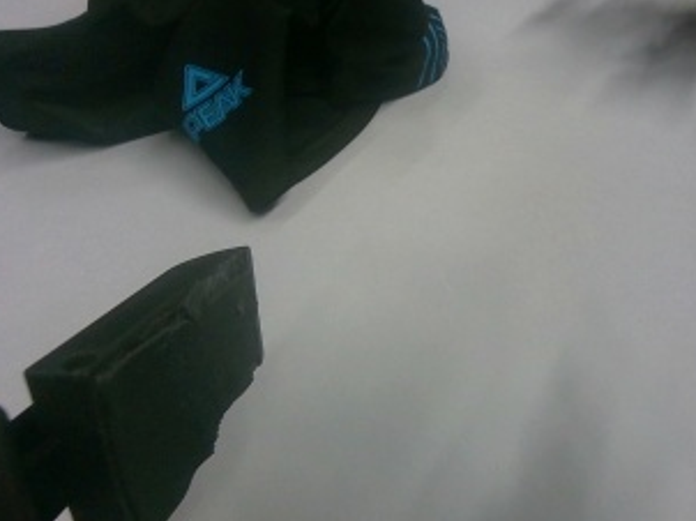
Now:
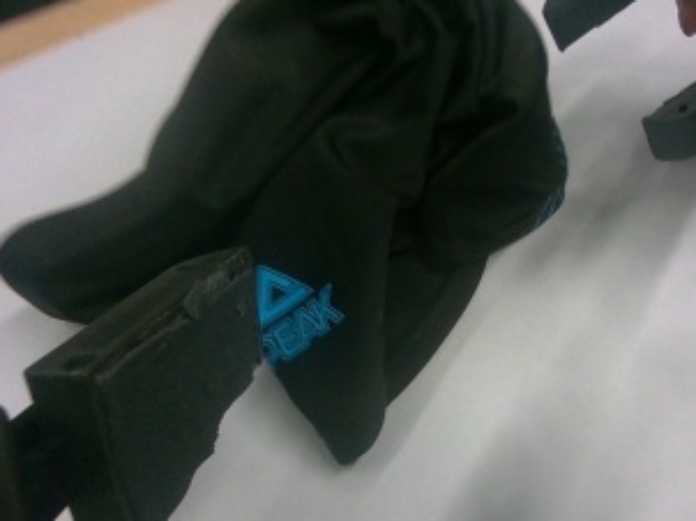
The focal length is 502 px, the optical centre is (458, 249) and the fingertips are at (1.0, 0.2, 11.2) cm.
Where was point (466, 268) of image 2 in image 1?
[360, 106]
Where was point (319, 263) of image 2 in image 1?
[233, 55]
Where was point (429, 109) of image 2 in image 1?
out of view
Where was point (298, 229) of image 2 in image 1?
[216, 33]
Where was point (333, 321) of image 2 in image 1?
[243, 96]
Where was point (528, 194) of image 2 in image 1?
[402, 35]
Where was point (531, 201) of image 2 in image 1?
[405, 43]
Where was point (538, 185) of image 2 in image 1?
[409, 26]
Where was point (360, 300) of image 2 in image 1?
[263, 76]
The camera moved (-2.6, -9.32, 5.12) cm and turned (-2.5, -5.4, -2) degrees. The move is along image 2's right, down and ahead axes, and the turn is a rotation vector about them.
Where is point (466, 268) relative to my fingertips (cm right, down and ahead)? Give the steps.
Match in image 1: (360, 106)
Lens distortion: small
Without the rotation = (360, 106) rotated by (2.5, 5.4, 2) degrees = (413, 82)
Disparity in y = 82 − 268 = -186 px
Pixels from centre = 82 − 249 = -167 px
Depth = (focal length × move down − pixels from centre × move ahead) / disparity = (502 × (-9.32) − (-167) × 5.12) / (-186) = (-4678.64 − (-855.04)) / (-186) = -3823.6 / (-186) = 20.6 cm
Right of the camera = (x − centre x) × depth / focal length = (466 − 458) × 20.6 / 502 = 0.3 cm
Down from the camera = (y − centre y) × depth / focal length = (268 − 249) × 20.6 / 502 = 0.8 cm
From the fingertips = (right, down, depth) − fingertips = (0.3, 0.8, 20.6) − (1.0, 0.2, 11.2) = (-0.7, 0.6, 9.4) cm
Is that point where the fingertips would close? no
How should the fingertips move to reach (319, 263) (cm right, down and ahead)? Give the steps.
Match in image 1: (233, 55)
Lens distortion: small
Without the rotation = (233, 55) rotated by (2.5, 5.4, 2) degrees = (291, 30)
Disparity in y = 30 − 263 = -233 px
Pixels from centre = 30 − 249 = -219 px
Depth = (focal length × move down − pixels from centre × move ahead) / disparity = (502 × (-9.32) − (-219) × 5.12) / (-233) = (-4678.64 − (-1121.28)) / (-233) = -3557.36 / (-233) = 15.3 cm
Right of the camera = (x − centre x) × depth / focal length = (319 − 458) × 15.3 / 502 = -4.2 cm
Down from the camera = (y − centre y) × depth / focal length = (263 − 249) × 15.3 / 502 = 0.4 cm
From the fingertips = (right, down, depth) − fingertips = (-4.2, 0.4, 15.3) − (1.0, 0.2, 11.2) = (-5.2, 0.2, 4.1) cm
Is that point where the fingertips would close? no
